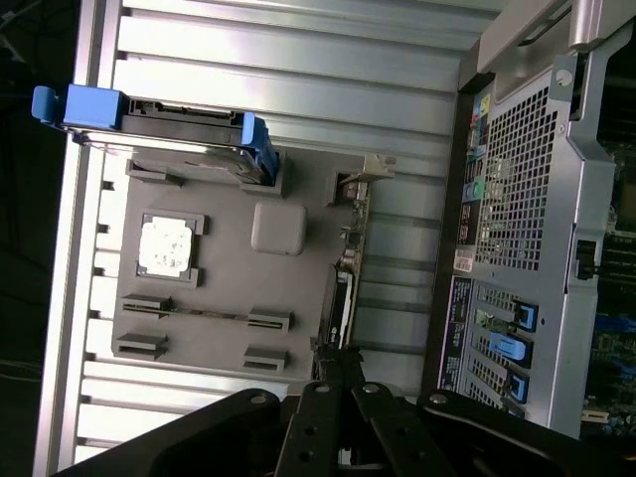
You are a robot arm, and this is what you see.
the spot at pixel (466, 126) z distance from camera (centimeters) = 34
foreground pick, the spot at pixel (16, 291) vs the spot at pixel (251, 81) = spot at pixel (251, 81)
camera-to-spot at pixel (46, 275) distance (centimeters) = 123
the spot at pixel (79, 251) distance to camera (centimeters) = 36
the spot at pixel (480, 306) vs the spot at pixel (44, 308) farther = spot at pixel (44, 308)
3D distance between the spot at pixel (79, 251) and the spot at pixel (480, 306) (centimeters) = 36
